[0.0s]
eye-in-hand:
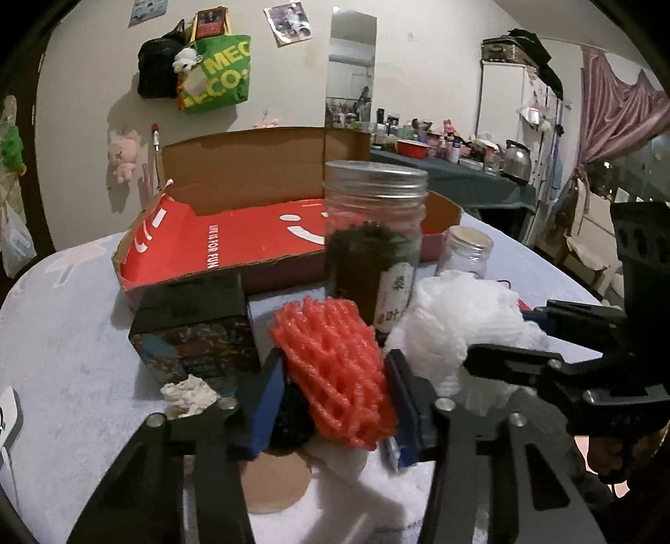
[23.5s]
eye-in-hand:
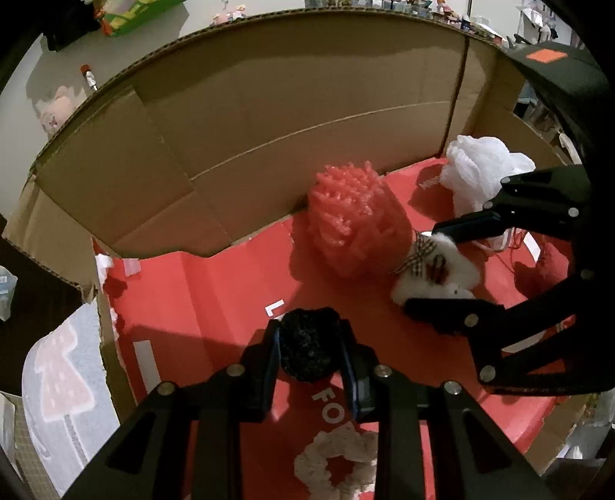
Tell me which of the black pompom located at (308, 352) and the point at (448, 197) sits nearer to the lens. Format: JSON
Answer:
{"answer": "black pompom located at (308, 352)"}
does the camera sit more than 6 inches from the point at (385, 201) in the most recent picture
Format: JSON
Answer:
{"answer": false}
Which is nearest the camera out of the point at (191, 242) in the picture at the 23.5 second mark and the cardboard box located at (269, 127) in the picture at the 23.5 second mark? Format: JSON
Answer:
{"answer": "cardboard box located at (269, 127) in the picture at the 23.5 second mark"}
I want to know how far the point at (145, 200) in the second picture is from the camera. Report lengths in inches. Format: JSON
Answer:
{"answer_in": 3.9}
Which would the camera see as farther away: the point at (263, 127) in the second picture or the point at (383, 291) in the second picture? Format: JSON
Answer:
{"answer": "point at (383, 291) in the second picture"}
